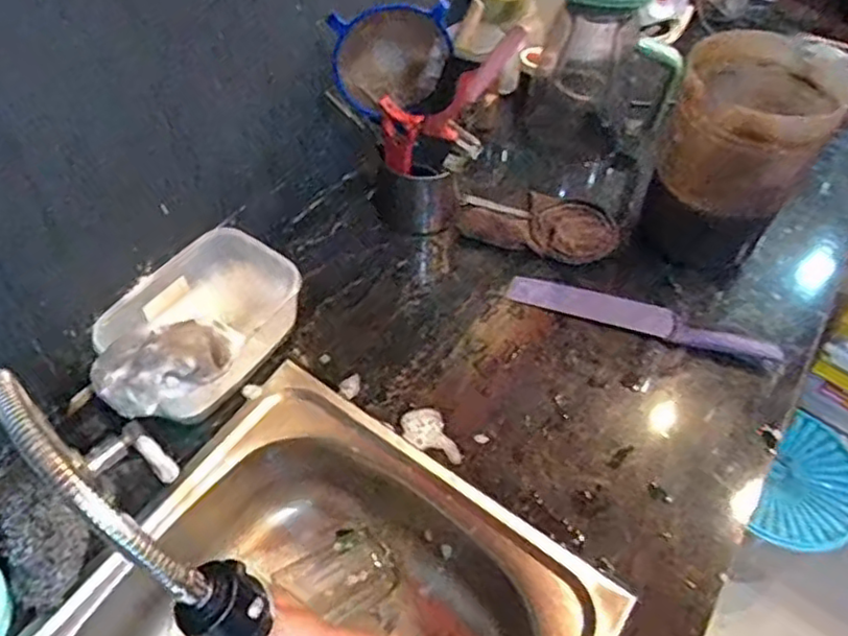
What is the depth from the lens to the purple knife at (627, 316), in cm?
78.8
